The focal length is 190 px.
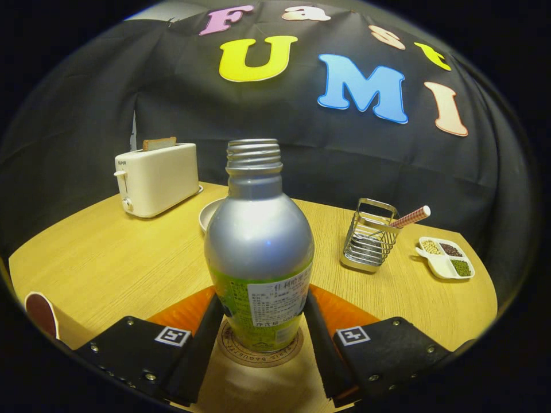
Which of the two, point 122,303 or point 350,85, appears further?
point 350,85

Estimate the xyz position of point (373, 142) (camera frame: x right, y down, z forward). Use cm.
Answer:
(31.7, -23.9, 51.6)

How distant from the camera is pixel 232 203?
0.289 feet

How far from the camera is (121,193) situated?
34.4 centimetres

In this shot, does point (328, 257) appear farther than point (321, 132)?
No

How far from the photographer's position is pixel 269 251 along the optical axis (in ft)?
0.259

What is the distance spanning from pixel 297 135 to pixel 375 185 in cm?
32.7

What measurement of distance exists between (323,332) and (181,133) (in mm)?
906

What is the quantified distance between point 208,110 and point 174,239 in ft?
2.028

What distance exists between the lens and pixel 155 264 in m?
0.241

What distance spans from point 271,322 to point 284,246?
0.063m

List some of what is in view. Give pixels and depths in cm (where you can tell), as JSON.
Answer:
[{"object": "striped handle", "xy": [412, 217], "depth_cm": 19.0}, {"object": "bowl", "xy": [210, 213]}, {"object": "rack", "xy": [369, 240], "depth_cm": 26.9}, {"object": "toaster", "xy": [156, 179], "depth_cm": 36.2}, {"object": "bottle", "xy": [259, 240], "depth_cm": 7.9}, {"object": "cup", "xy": [42, 312]}]

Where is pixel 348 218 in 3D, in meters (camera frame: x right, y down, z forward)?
(0.165, 0.030, 0.401)

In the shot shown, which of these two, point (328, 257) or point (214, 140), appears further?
point (214, 140)

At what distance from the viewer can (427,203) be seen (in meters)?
0.507

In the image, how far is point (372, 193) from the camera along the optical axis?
58.2 centimetres

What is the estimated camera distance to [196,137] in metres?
0.705

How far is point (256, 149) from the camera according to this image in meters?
0.081
